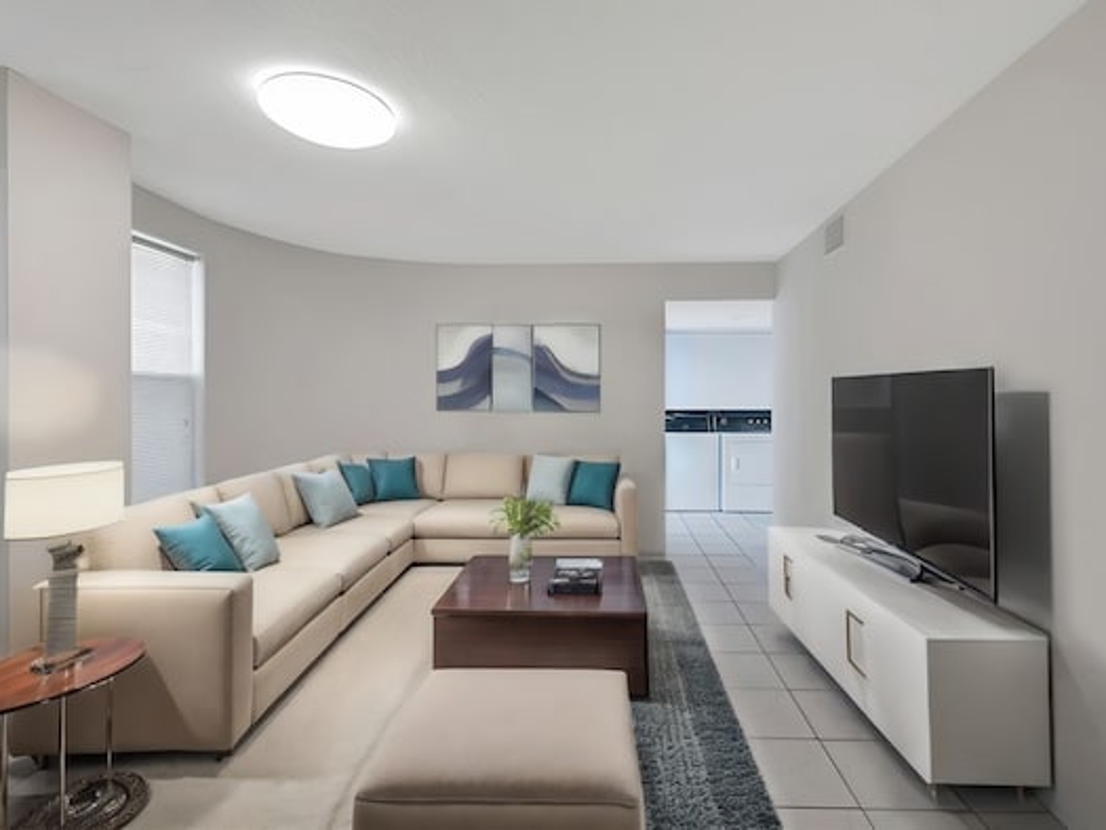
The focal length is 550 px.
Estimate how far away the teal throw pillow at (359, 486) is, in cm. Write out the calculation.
Opposite edges: (349, 461), (364, 505)
Real size ≈ 36.2 cm
Size in pixels = √((364 - 349)² + (505 - 461)²) = 46 px
Distance from the camera = focal length · real size / size in pixels = 550 · 36.2 / 46 = 432.8 cm
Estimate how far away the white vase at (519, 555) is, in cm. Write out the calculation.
Opposite edges: (520, 534), (519, 583)
Real size ≈ 25.8 cm
Size in pixels = √((520 - 519)² + (583 - 534)²) = 49 px
Distance from the camera = focal length · real size / size in pixels = 550 · 25.8 / 49 = 289.6 cm
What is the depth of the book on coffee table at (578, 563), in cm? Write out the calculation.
Opposite edges: (554, 563), (603, 564)
Real size ≈ 26.0 cm
Size in pixels = √((603 - 554)² + (564 - 563)²) = 49 px
Distance from the camera = focal length · real size / size in pixels = 550 · 26.0 / 49 = 291.8 cm
